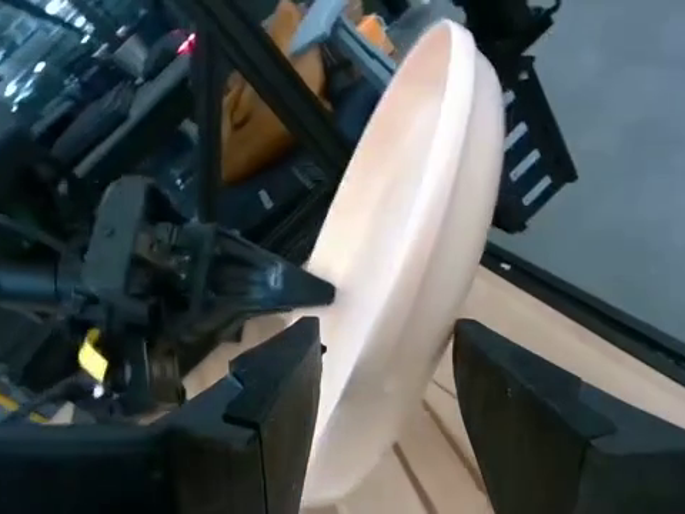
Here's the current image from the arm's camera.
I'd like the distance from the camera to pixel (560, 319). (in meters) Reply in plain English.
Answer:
The distance between the lens and pixel (560, 319) is 0.292 m.
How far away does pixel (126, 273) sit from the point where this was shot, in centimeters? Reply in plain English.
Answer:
The depth of pixel (126, 273) is 19.6 cm.
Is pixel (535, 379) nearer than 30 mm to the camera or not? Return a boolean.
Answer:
false
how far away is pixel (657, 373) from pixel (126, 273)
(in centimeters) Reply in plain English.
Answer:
The 3D distance between pixel (126, 273) and pixel (657, 373) comes to 26.6 cm.
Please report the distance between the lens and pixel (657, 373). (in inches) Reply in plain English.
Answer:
The distance from the camera to pixel (657, 373) is 9.5 in.
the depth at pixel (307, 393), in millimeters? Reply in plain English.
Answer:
Pixel (307, 393) has a depth from the camera of 87 mm.
